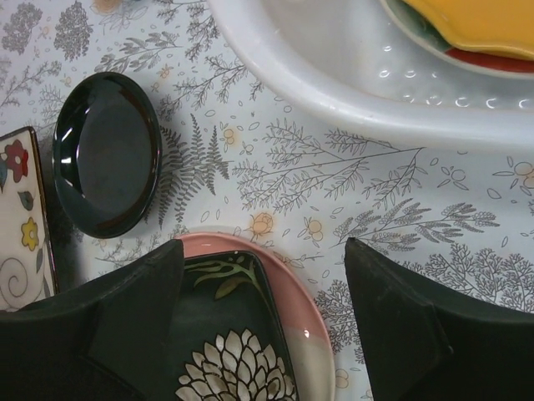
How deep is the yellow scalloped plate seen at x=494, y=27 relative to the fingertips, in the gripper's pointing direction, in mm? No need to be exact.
About 106 mm.
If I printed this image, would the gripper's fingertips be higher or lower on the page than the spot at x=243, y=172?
Lower.
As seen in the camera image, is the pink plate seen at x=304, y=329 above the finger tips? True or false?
False.
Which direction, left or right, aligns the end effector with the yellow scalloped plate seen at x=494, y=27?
Right.
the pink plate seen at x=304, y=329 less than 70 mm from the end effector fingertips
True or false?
False.
